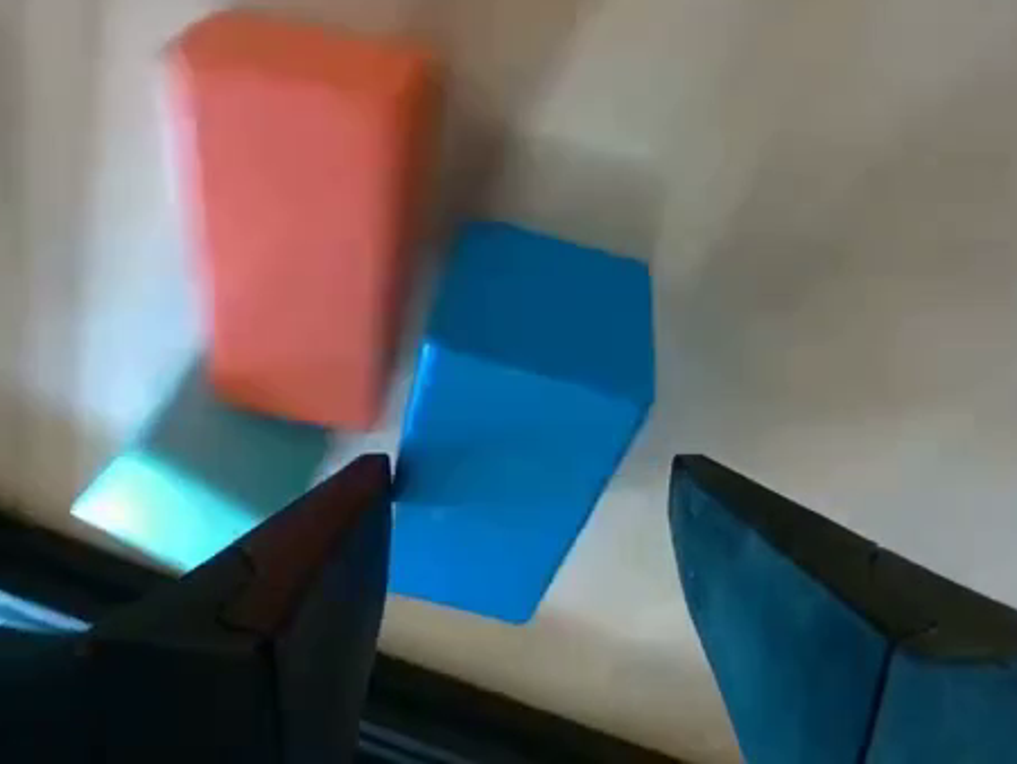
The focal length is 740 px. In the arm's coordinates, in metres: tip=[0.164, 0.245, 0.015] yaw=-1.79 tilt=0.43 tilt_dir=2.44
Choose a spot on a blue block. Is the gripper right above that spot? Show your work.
Blue block: pixel (523, 412)
Going straight down, the gripper lands at: (540, 491)
Offset right in the picture ~ -0.003 m
Offset up in the picture ~ 0.016 m
Picture right, in the arm's axes = (cos(yaw), sin(yaw)) = (cos(-1.79), sin(-1.79)) = (-0.217, -0.976)
Picture up, in the arm's axes = (-sin(yaw), cos(yaw)) = (0.976, -0.217)
Move = offset right * picture right + offset up * picture up = -0.003 * (-0.217, -0.976) + 0.016 * (0.976, -0.217) = (0.016, -0.001) m
Target = tip + move = (0.164, 0.245) + (0.016, -0.001) = (0.180, 0.244) m
Length of the move = sqrt(0.016**2 + (-0.001)**2) = 0.016 m
Lined up (within 0.02 m)? 0.016 < 0.02, so yes
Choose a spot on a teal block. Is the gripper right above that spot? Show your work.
Teal block: pixel (186, 493)
Going straight down, the gripper lands at: (540, 491)
Offset right in the picture ~ -0.059 m
Offset up in the picture ~ -0.010 m
Picture right, in the arm's axes = (cos(yaw), sin(yaw)) = (cos(-1.79), sin(-1.79)) = (-0.217, -0.976)
Picture up, in the arm's axes = (-sin(yaw), cos(yaw)) = (0.976, -0.217)
Move = offset right * picture right + offset up * picture up = -0.059 * (-0.217, -0.976) + (-0.010) * (0.976, -0.217) = (0.003, 0.060) m
Target = tip + move = (0.164, 0.245) + (0.003, 0.060) = (0.167, 0.305) m
Length of the move = sqrt(0.003**2 + 0.060**2) = 0.060 m
Lined up (within 0.02 m)? 0.060 >= 0.02, so no
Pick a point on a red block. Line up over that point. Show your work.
Red block: pixel (299, 209)
Going straight down, the gripper lands at: (540, 491)
Offset right in the picture ~ -0.038 m
Offset up in the picture ~ 0.037 m
Picture right, in the arm's axes = (cos(yaw), sin(yaw)) = (cos(-1.79), sin(-1.79)) = (-0.217, -0.976)
Picture up, in the arm's axes = (-sin(yaw), cos(yaw)) = (0.976, -0.217)
Move = offset right * picture right + offset up * picture up = -0.038 * (-0.217, -0.976) + 0.037 * (0.976, -0.217) = (0.044, 0.029) m
Target = tip + move = (0.164, 0.245) + (0.044, 0.029) = (0.208, 0.274) m
Length of the move = sqrt(0.044**2 + 0.029**2) = 0.053 m
Lined up already (within 0.02 m)? 0.053 >= 0.02, so no
